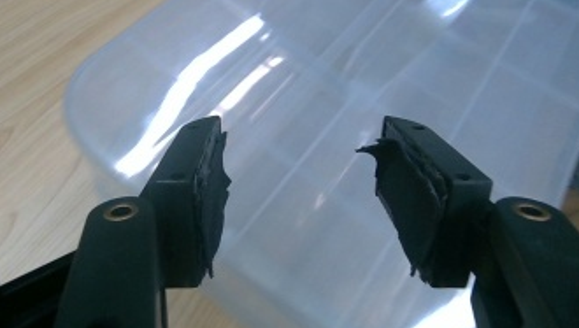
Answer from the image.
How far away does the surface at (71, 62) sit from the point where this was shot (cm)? About 34.8 centimeters from the camera.
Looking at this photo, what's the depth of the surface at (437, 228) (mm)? Depth: 82 millimeters.
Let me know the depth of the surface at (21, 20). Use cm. Close to 35.8 centimeters.
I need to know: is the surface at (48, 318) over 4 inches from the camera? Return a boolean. False
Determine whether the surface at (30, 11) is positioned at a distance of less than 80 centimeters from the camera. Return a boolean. True
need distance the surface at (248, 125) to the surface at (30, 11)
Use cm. Close to 25.2 centimeters.
